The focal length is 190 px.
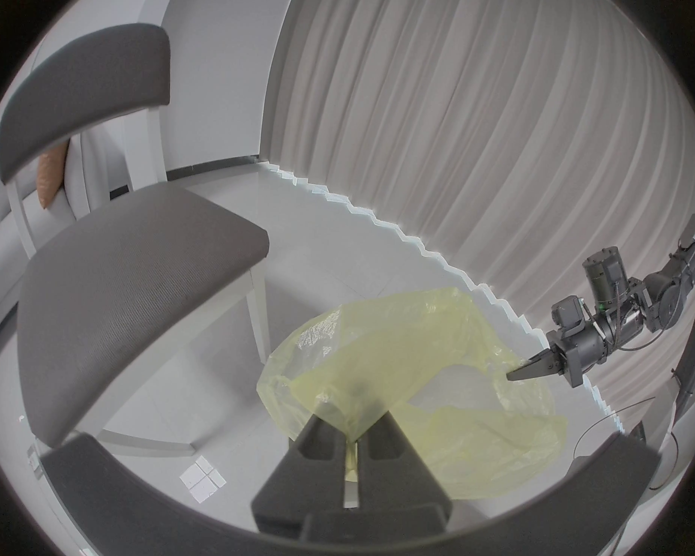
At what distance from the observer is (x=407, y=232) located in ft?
4.296

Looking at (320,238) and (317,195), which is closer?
(320,238)

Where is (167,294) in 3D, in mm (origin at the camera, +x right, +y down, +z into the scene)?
(-172, 15, 142)

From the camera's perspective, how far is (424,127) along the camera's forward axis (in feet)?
3.051

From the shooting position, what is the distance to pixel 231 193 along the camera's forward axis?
3.894 feet

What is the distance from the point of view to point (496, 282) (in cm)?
110.8

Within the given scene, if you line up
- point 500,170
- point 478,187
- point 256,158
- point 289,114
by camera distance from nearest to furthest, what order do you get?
1. point 500,170
2. point 478,187
3. point 289,114
4. point 256,158

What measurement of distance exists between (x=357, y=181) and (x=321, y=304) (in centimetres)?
101.4

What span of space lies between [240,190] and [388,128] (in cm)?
110.7

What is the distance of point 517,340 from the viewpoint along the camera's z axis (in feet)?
2.979

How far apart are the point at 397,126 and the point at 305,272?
3.578 ft

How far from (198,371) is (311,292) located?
491 millimetres

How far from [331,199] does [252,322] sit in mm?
1337

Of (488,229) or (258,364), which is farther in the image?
(488,229)

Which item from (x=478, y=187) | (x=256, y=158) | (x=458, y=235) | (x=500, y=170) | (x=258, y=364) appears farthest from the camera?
(x=256, y=158)

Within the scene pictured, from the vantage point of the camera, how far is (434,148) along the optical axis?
99.5 cm

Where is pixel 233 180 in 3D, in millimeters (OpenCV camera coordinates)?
(-925, -800, 1343)

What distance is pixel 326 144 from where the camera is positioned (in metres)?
1.313

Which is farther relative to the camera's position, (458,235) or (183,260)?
(458,235)

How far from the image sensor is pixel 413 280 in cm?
102.0

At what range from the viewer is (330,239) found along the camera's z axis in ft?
3.529

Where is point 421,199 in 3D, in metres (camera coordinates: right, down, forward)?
(0.472, -0.501, 1.146)

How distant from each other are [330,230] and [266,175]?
99.8 centimetres
